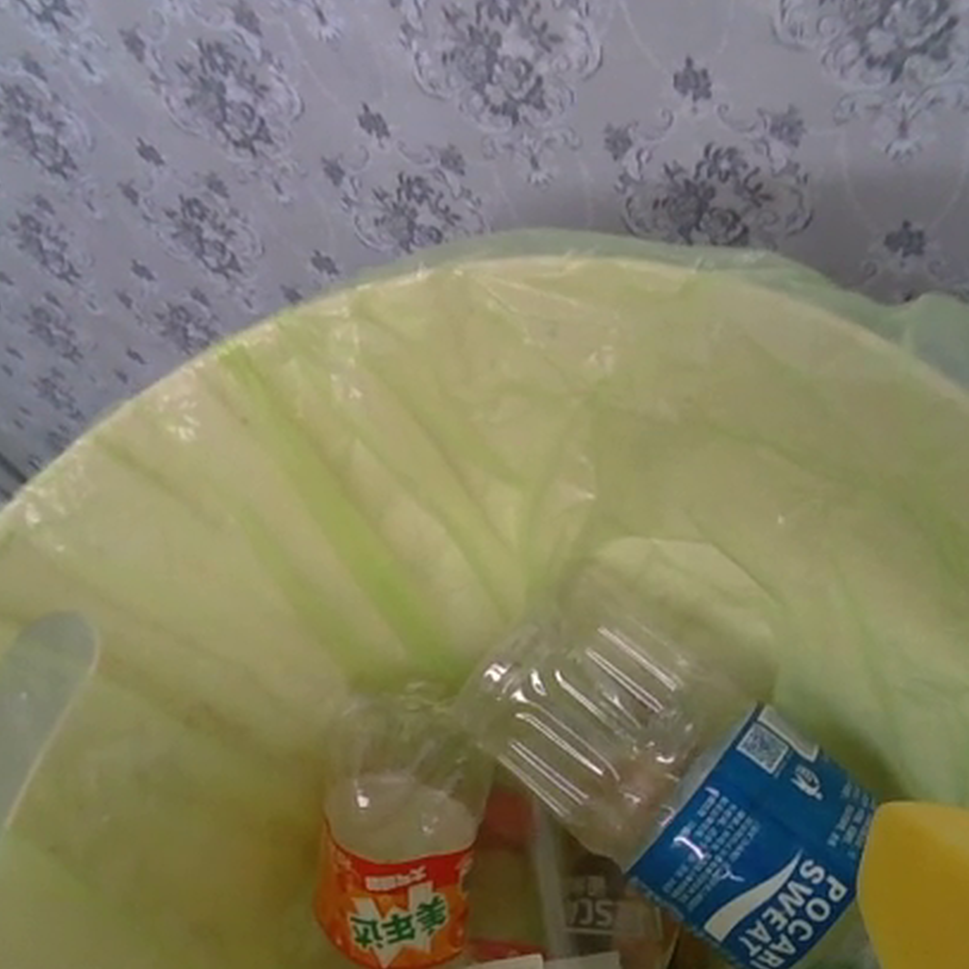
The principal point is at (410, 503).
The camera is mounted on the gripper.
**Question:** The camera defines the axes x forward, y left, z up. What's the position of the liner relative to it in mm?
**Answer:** (281, 15, 6)

